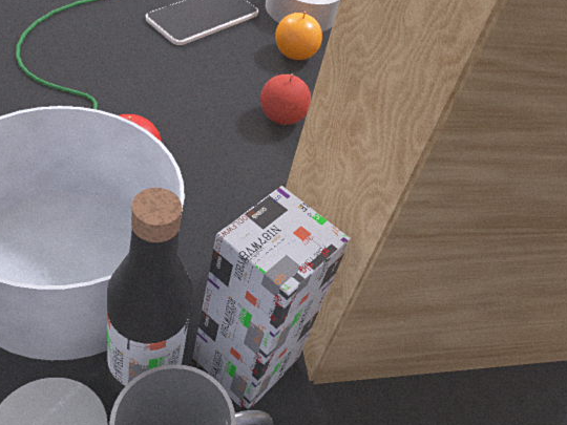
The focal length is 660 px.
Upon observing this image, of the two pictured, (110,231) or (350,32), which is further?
(110,231)

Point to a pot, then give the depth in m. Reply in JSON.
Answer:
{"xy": [48, 224], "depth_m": 0.652}

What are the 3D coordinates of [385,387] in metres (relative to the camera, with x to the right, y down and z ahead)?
(0.095, 0.163, 0.612)

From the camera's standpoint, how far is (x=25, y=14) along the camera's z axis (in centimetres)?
86.3

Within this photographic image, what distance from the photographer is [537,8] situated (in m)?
0.310

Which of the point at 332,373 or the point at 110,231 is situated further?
the point at 110,231

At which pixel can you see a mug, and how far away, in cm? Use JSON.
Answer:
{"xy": [181, 417], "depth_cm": 52.8}

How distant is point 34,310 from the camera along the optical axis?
1.649 ft

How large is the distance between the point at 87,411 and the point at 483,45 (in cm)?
41.8

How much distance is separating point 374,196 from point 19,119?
0.340 meters

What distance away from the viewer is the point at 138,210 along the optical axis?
39.6cm

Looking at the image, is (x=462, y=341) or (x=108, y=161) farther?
(x=108, y=161)

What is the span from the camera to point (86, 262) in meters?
0.632

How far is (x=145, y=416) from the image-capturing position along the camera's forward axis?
0.513m

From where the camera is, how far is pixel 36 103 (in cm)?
76.1

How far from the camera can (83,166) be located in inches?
25.96

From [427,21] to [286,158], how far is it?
0.421 m

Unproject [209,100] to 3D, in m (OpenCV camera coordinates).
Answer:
(-0.093, -0.141, 0.824)

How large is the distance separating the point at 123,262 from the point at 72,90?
405 millimetres
